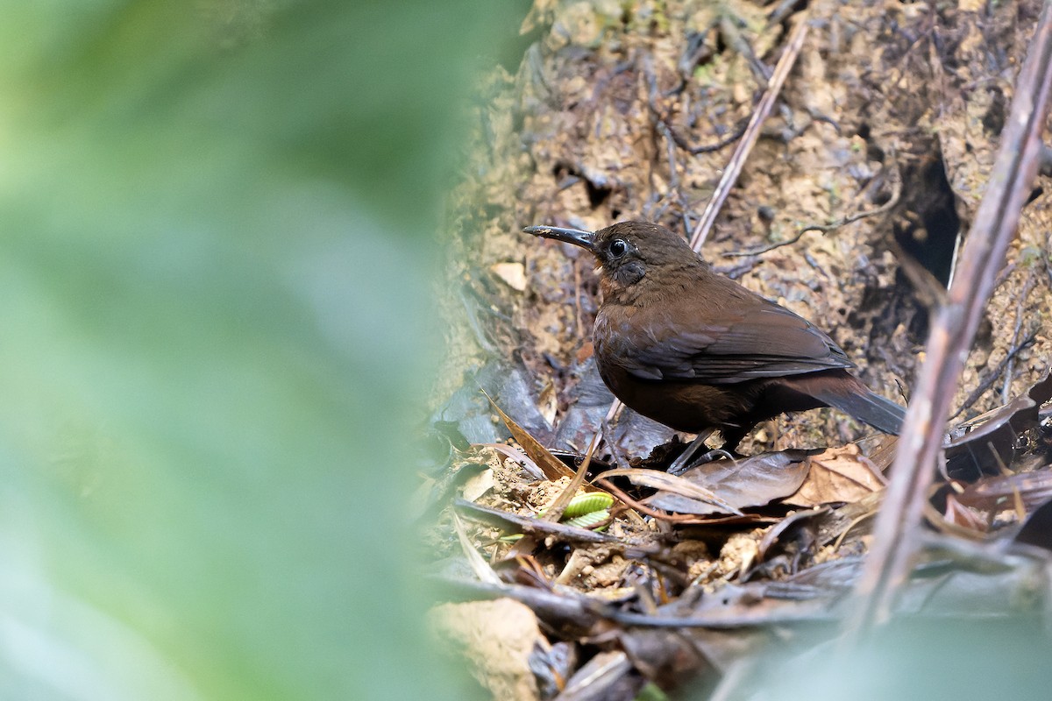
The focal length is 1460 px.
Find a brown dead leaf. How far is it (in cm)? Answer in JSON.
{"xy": [737, 481], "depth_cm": 48.2}
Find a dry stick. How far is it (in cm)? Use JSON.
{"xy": [751, 135], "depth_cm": 65.6}
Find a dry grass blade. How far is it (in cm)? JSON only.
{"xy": [671, 485], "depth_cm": 47.6}
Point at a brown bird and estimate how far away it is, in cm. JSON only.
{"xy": [707, 342], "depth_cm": 60.9}
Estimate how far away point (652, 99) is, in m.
0.672
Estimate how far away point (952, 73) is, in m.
0.627
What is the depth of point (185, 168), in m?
0.274
